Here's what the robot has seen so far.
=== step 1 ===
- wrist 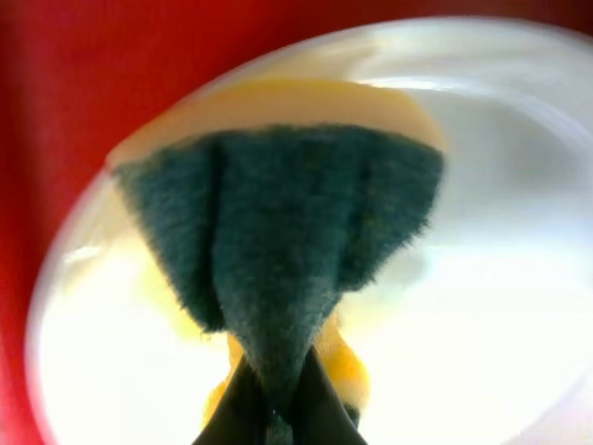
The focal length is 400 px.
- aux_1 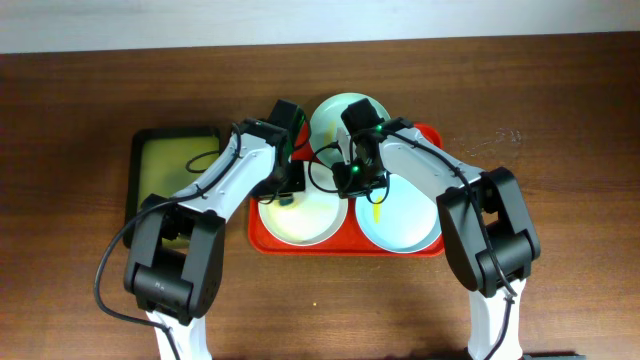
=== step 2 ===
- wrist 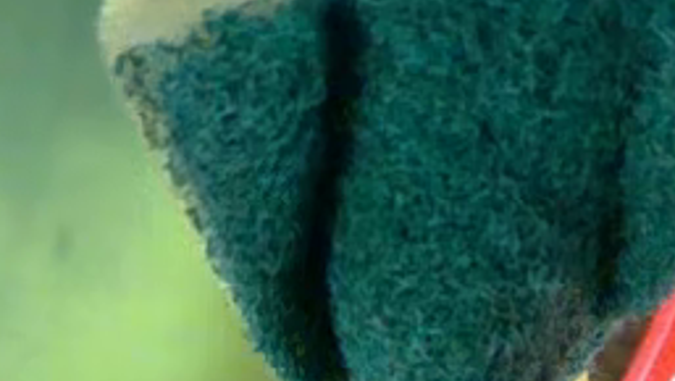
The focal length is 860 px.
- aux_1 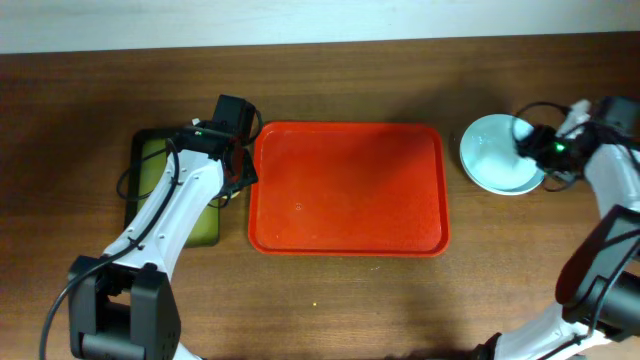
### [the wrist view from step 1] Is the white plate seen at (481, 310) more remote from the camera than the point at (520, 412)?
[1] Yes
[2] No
2

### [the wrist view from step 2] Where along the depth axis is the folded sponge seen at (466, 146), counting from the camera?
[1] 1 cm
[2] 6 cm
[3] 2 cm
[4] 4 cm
2

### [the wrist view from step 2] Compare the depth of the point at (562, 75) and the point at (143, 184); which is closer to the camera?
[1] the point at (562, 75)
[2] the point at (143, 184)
1

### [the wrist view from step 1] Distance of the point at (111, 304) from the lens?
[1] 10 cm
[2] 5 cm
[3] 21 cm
1

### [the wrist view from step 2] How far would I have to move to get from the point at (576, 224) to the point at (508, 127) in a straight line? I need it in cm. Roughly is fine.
1 cm

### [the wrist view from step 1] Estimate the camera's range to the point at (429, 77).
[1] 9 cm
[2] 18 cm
1

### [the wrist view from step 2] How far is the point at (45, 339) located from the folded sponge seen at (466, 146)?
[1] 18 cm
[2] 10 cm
1

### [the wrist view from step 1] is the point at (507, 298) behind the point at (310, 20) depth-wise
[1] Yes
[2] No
1

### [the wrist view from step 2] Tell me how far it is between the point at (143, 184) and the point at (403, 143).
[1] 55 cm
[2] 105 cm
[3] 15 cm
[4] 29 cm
3

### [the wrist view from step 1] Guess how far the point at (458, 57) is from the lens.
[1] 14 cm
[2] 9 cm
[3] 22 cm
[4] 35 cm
2

